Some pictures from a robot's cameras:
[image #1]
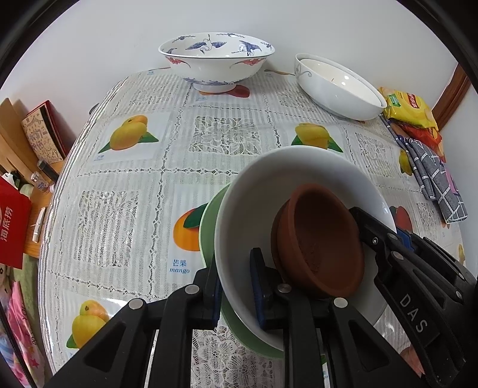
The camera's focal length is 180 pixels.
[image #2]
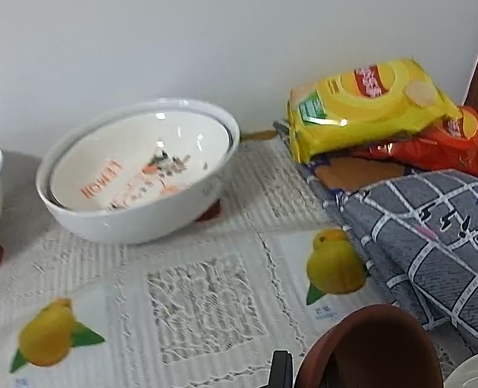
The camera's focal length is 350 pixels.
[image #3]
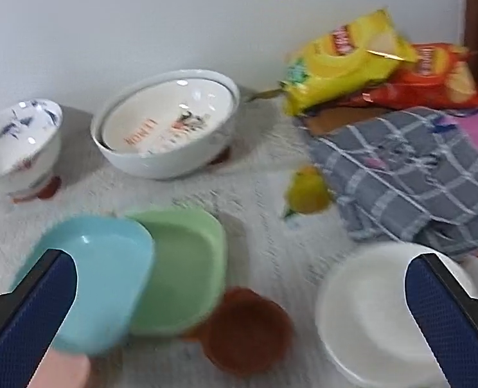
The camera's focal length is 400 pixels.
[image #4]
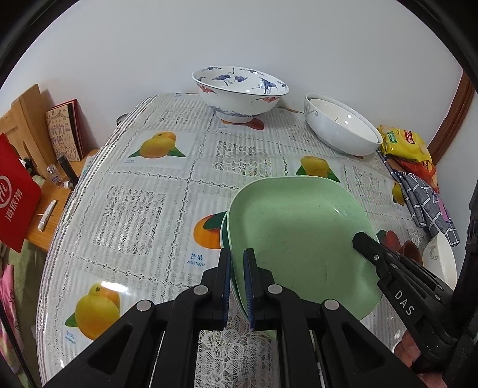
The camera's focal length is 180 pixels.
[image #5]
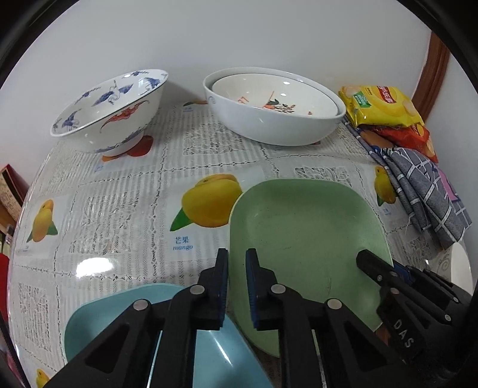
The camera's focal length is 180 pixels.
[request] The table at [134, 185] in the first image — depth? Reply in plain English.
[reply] Roughly 16.8 centimetres.
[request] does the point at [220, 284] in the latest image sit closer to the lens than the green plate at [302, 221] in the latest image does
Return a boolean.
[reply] true
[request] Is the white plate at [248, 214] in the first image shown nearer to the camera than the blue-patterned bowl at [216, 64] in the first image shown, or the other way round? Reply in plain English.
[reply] The white plate sits closer.
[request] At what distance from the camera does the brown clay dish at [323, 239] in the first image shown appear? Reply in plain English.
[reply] That's 11.5 centimetres.
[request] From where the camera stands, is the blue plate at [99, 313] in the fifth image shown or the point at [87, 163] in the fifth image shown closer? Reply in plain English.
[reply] The blue plate at [99, 313] in the fifth image shown, I think.
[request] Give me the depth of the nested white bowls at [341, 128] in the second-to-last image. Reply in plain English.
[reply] 25.6 centimetres or so.
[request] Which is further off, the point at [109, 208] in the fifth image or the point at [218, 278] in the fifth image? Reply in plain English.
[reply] The point at [109, 208] in the fifth image is farther.
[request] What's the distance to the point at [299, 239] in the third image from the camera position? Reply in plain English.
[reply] Close to 39.4 centimetres.
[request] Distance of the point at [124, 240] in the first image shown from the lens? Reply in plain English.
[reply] Depth: 14.5 centimetres.
